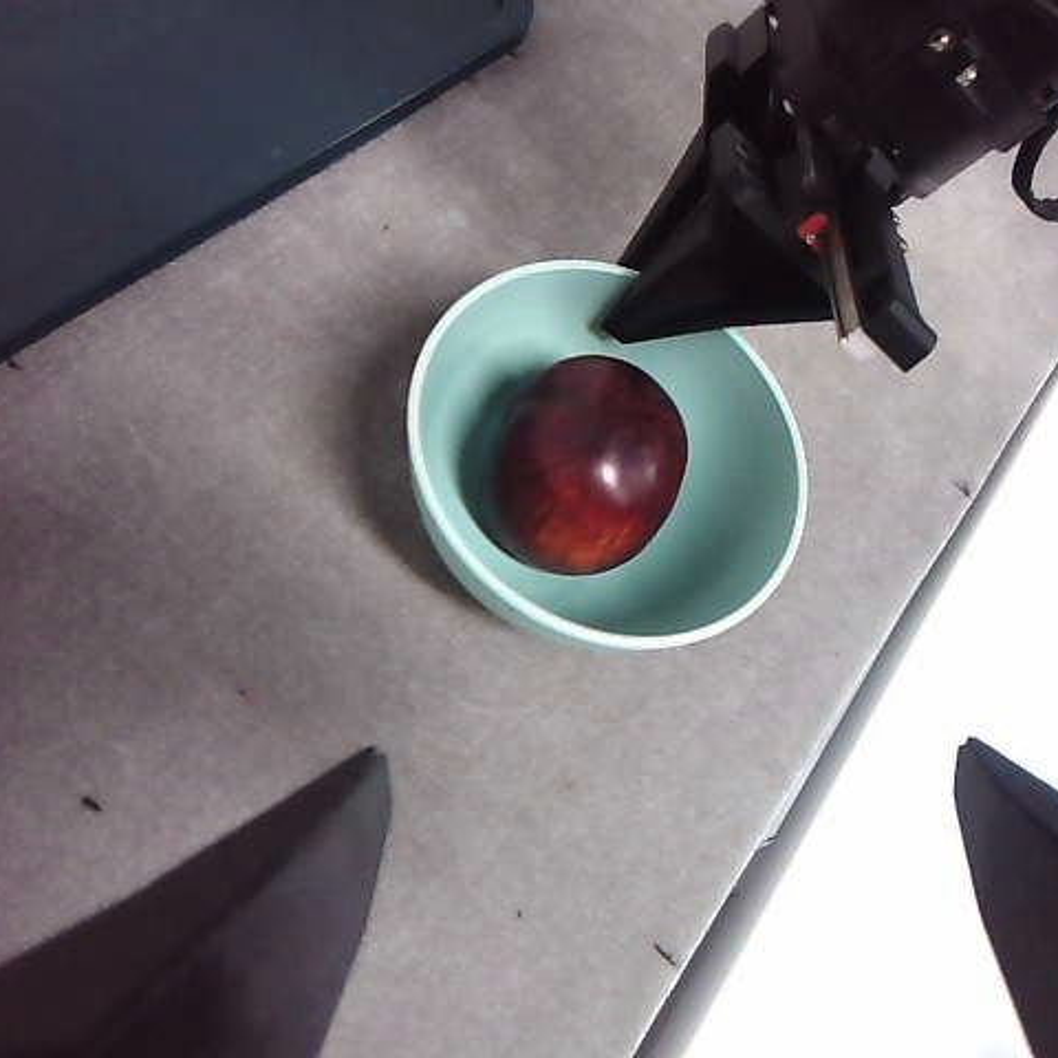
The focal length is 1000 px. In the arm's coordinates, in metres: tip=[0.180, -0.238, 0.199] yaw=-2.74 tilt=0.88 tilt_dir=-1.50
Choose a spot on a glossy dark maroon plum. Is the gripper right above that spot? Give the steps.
Glossy dark maroon plum: at (594, 452)
Going straight down, the gripper lands at: (440, 913)
Error right in the picture: about 0.021 m
Error up in the picture: about 0.117 m
Picture right, in the arm's axes = (cos(yaw), sin(yaw)) = (cos(-2.74), sin(-2.74)) = (-0.920, -0.391)
Picture up, in the arm's axes = (-sin(yaw), cos(yaw)) = (0.391, -0.920)
Move = error right * picture right + error up * picture up = 0.021 * (-0.920, -0.391) + 0.117 * (0.391, -0.920) = (0.026, -0.116) m
New position = tip + move = (0.180, -0.238) + (0.026, -0.116) = (0.206, -0.354) m
Distance to move = sqrt(0.026^2 + (-0.116)^2) = 0.119 m
Lined up (within 0.02 m)? 0.119 >= 0.02, so no
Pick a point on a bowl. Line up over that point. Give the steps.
Bowl: at (719, 552)
Going straight down, the gripper lands at: (440, 913)
Error right in the picture: about 0.070 m
Error up in the picture: about 0.104 m
Picture right, in the arm's axes = (cos(yaw), sin(yaw)) = (cos(-2.74), sin(-2.74)) = (-0.920, -0.391)
Picture up, in the arm's axes = (-sin(yaw), cos(yaw)) = (0.391, -0.920)
Move = error right * picture right + error up * picture up = 0.070 * (-0.920, -0.391) + 0.104 * (0.391, -0.920) = (-0.024, -0.123) m
New position = tip + move = (0.180, -0.238) + (-0.024, -0.123) = (0.156, -0.361) m
Distance to move = sqrt((-0.024)^2 + (-0.123)^2) = 0.125 m
Lined up already (within 0.02 m)? 0.125 >= 0.02, so no
